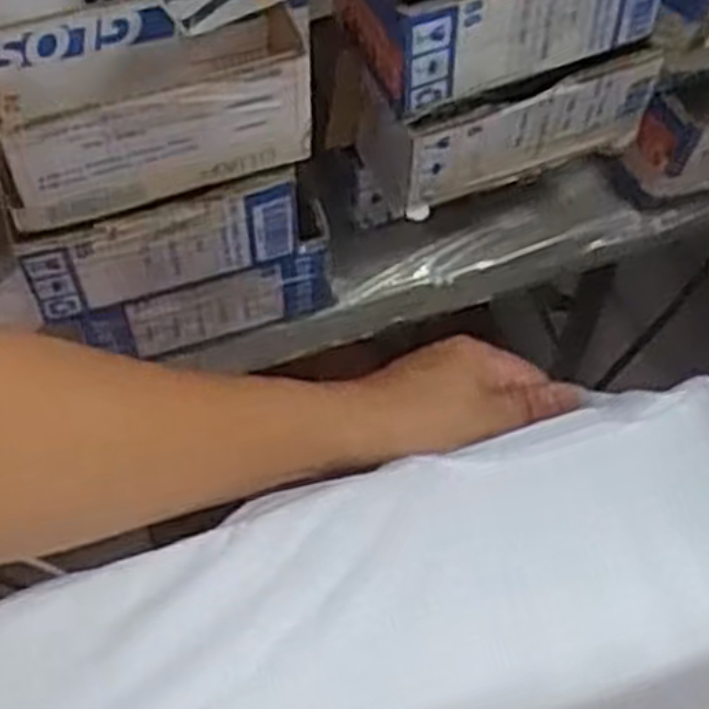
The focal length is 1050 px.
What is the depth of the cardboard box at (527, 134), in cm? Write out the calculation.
Edges: (356, 147), (642, 121)
True size ≈ 16.6 cm
Apparent size = √((642 − 356)² + (147 − 121)²) = 287 px
Depth = focal length × true size ÷ apparent size = 1050 × 16.6 ÷ 287 = 60.7 cm
